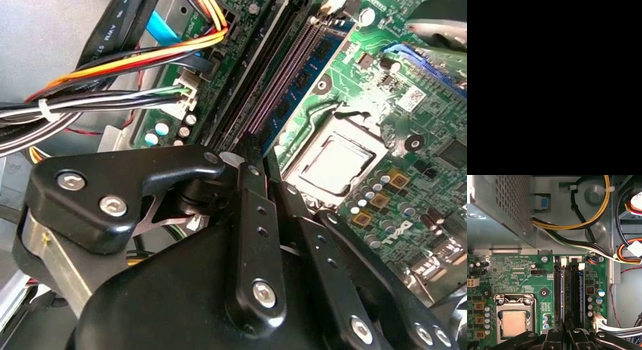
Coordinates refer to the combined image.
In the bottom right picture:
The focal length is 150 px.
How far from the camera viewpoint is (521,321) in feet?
0.59

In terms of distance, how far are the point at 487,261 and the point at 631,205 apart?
0.581 ft

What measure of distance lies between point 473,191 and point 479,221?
2.2 centimetres

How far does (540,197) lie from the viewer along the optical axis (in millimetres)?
197

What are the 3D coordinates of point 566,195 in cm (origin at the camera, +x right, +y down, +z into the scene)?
(1.7, -9.1, 19.7)

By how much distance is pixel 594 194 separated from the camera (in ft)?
0.65

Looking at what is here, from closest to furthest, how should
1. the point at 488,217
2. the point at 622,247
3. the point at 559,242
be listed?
the point at 488,217 → the point at 622,247 → the point at 559,242

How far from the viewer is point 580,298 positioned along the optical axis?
0.17 metres

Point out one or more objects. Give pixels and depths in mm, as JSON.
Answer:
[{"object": "processor socket", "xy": [514, 321], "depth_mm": 180}]

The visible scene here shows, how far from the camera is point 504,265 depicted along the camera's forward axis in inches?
7.36

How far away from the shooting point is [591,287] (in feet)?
0.59

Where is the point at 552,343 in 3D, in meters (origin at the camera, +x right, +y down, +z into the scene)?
(-0.001, 0.047, 0.082)

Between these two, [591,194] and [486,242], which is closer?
[486,242]

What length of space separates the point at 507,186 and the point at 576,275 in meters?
0.12

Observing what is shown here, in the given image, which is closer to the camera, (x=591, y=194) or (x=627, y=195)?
(x=627, y=195)

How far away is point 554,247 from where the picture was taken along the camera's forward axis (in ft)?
0.64

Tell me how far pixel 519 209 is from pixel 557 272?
0.278ft

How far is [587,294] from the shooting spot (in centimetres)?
17.9
